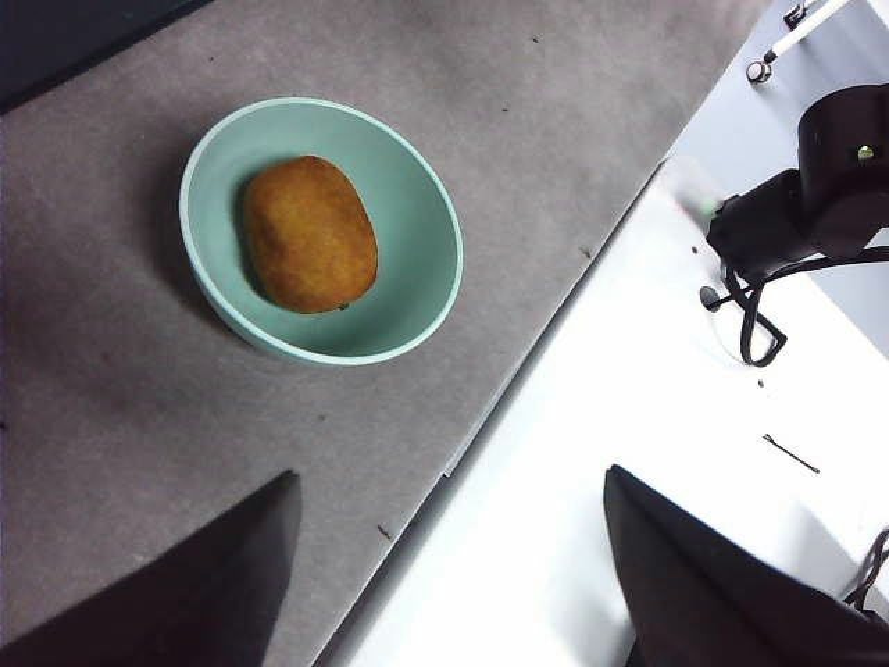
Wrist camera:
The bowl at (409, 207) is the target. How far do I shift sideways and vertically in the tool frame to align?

Move 24mm to the left and 20mm up.

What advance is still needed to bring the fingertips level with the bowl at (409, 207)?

About 211mm, forward only.

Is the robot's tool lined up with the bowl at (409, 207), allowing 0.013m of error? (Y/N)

N

